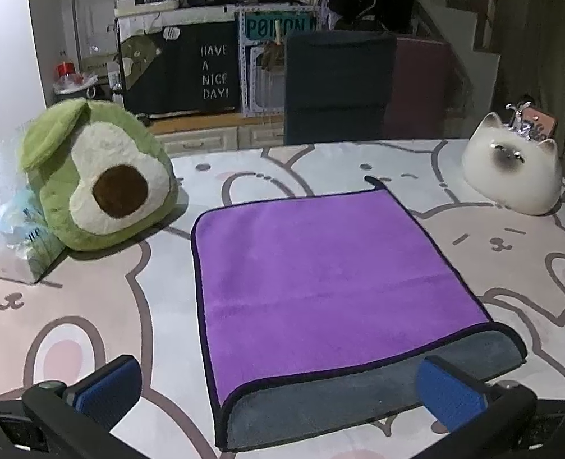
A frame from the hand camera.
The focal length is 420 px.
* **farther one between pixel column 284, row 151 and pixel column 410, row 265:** Pixel column 284, row 151.
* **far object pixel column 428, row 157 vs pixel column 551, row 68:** Pixel column 551, row 68.
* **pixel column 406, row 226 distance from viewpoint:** 53.6 cm.
